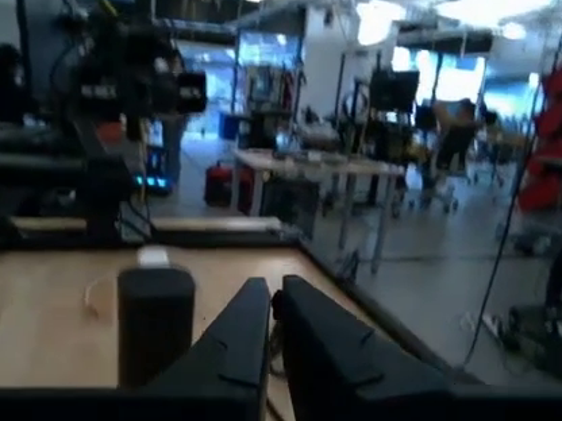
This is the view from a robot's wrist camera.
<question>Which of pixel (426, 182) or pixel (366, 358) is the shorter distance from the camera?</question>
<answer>Pixel (366, 358).</answer>
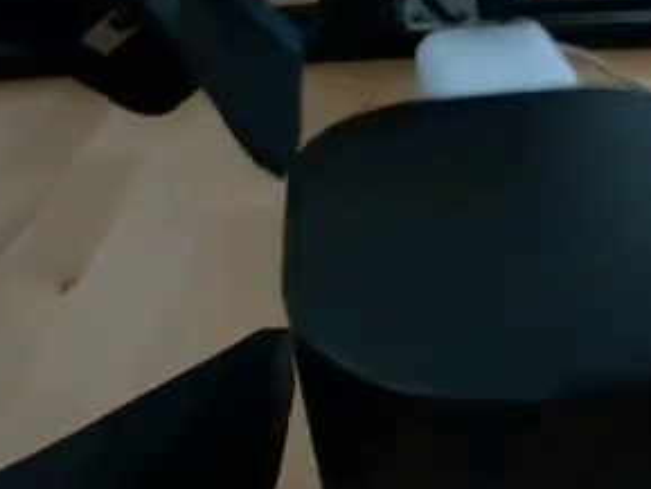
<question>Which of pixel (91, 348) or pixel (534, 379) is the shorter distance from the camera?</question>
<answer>Pixel (534, 379).</answer>
